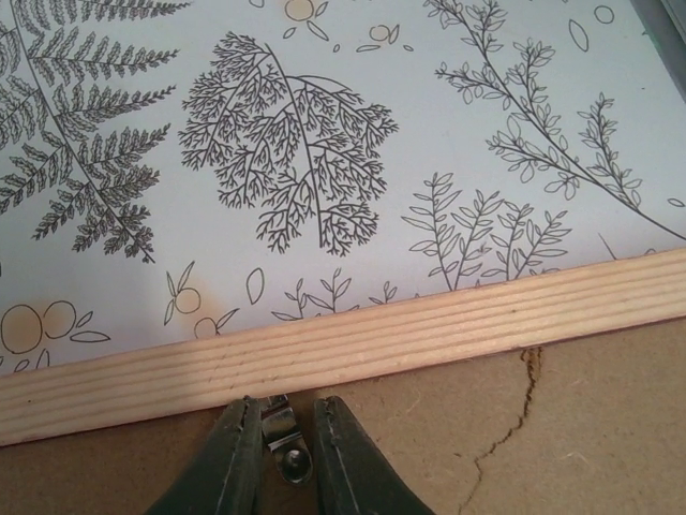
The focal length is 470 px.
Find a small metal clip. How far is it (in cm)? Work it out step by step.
Location: (283, 439)
Opposite edges: (267, 398), (302, 484)
Apparent size = √((302 - 267)² + (484 - 398)²) = 93 px
Actual size ≈ 1.9 cm
Depth = focal length · actual size / apparent size = 470 · 1.9 / 93 = 9.6 cm
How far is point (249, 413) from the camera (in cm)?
8.8
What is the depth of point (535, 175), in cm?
12.5
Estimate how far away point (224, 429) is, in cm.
7.6
